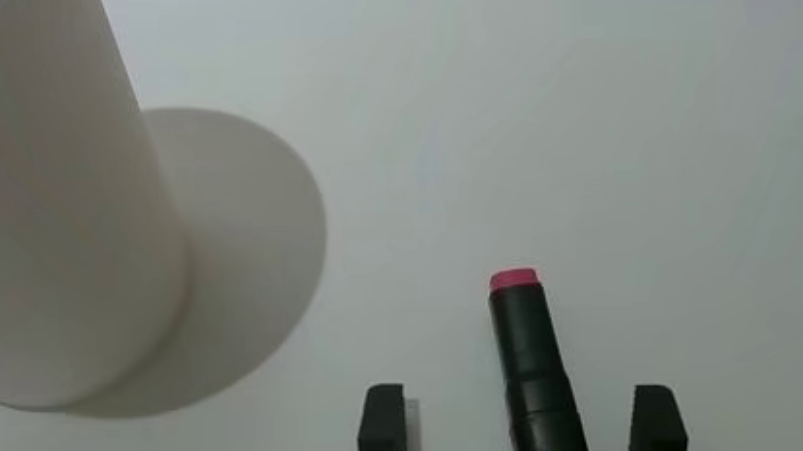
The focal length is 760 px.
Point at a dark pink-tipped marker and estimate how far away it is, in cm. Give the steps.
Pixel: (529, 353)
Edges: (511, 435), (579, 419)
Size in the image = sqrt((579 - 511)^2 + (435 - 419)^2) = 70 px
Actual size ≈ 1.6 cm
Depth = focal length * actual size / size in the image = 760 * 1.6 / 70 = 17.4 cm
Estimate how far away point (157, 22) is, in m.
0.246
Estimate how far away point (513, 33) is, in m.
0.248
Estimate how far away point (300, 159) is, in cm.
22.1
